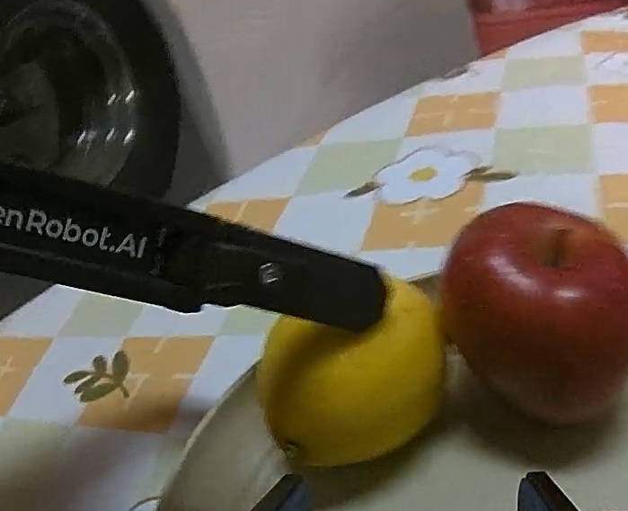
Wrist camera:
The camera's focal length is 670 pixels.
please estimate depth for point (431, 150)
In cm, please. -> Approx. 37 cm.
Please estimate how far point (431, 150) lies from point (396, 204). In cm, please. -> Approx. 5 cm.
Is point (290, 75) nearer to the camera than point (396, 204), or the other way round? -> Point (396, 204).
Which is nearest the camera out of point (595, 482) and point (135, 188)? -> Point (595, 482).
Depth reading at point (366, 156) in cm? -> Approx. 39 cm.
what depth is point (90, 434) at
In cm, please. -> Approx. 28 cm.
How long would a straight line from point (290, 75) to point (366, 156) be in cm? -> Approx. 88 cm.
